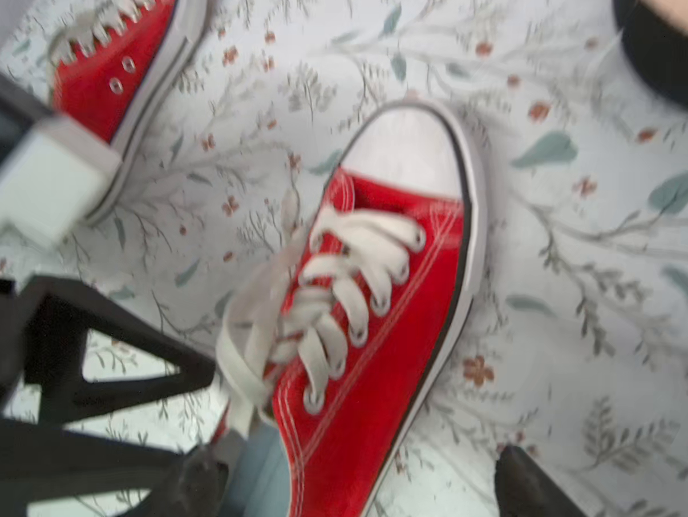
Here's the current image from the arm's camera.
Carrying the white toe cap located at (401, 152) to the shoe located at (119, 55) means a horizontal move to the left in the frame.
In this picture, the white shoelace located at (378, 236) is positioned, with respect to the shoe, to the right.
Considering only the image's vertical axis, the way the shoe lies from the white toe cap located at (401, 152) is up.
